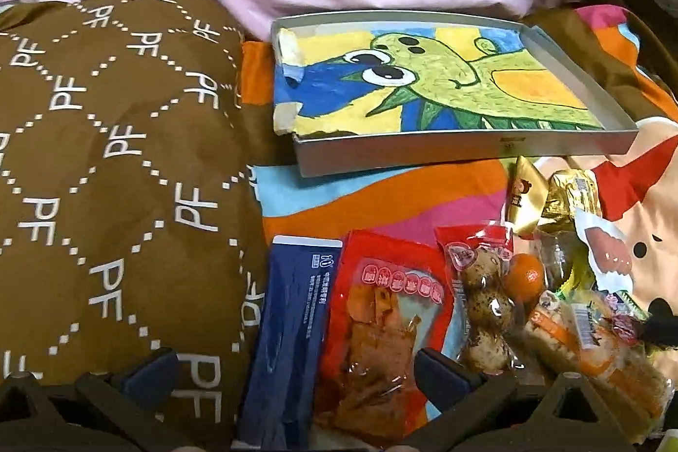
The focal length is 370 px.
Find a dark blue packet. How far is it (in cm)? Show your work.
Pixel: (292, 317)
Edges: (258, 337), (322, 348)
Apparent span = sqrt((322 - 258)^2 + (348 - 337)^2) = 65 px
Real span ≈ 3.4 cm
Depth = focal length * real span / apparent span = 370 * 3.4 / 65 = 19.4 cm
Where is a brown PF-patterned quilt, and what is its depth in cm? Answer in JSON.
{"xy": [72, 180], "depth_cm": 20.0}
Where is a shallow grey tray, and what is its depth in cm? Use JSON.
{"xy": [462, 148], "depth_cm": 24.2}
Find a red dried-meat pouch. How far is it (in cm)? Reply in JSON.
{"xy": [384, 317], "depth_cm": 20.4}
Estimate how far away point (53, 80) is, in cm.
20.7
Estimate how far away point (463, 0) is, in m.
0.365
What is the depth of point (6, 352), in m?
0.148
